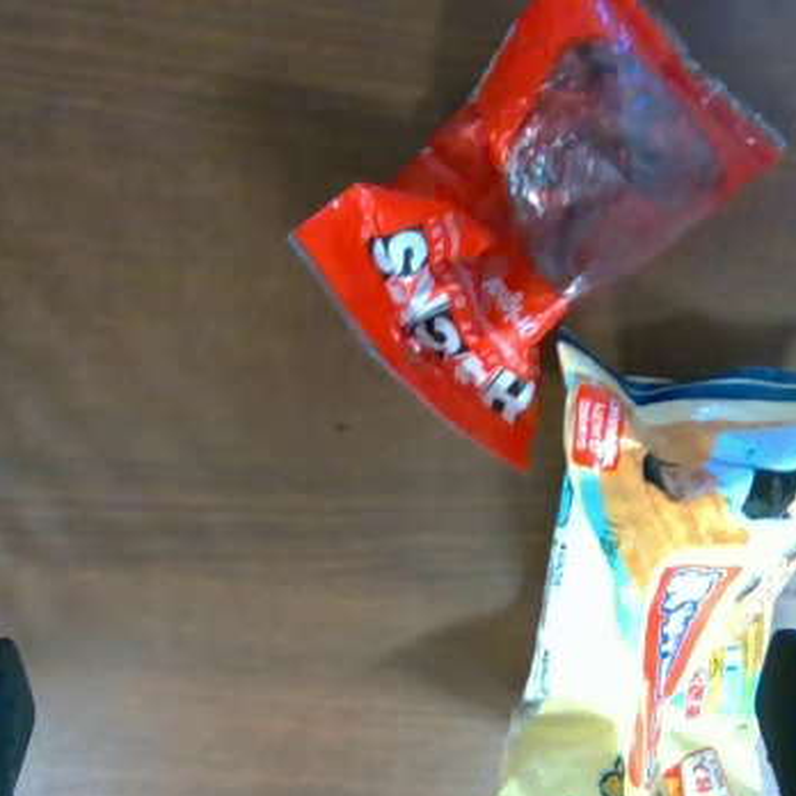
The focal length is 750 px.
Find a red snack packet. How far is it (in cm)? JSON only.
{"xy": [598, 147], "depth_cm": 24.6}
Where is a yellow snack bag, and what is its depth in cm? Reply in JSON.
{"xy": [710, 460], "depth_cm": 24.6}
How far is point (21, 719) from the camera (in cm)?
9.4
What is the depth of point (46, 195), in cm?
27.6
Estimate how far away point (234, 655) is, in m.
0.313
